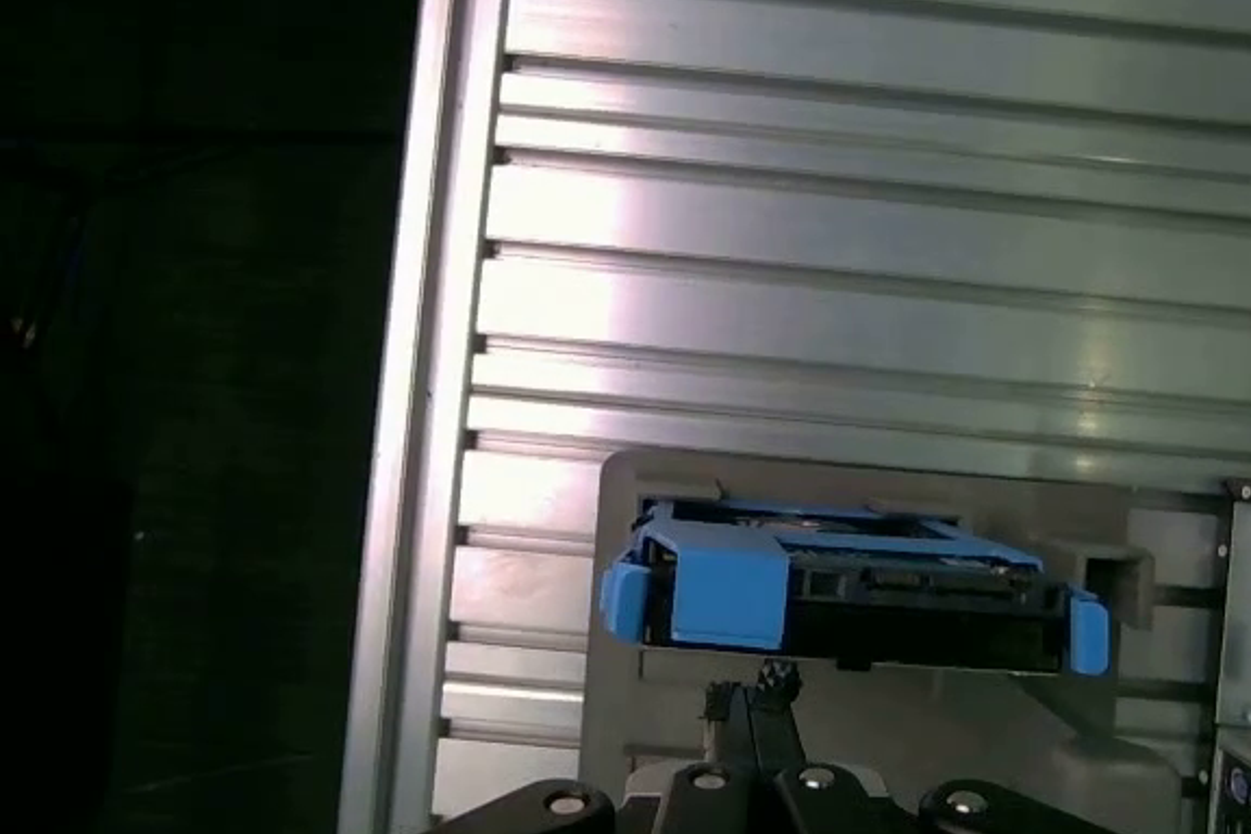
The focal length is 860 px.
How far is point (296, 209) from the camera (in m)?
1.17
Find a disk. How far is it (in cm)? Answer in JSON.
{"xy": [867, 589], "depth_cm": 20.3}
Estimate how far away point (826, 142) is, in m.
0.36
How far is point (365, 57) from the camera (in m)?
1.17
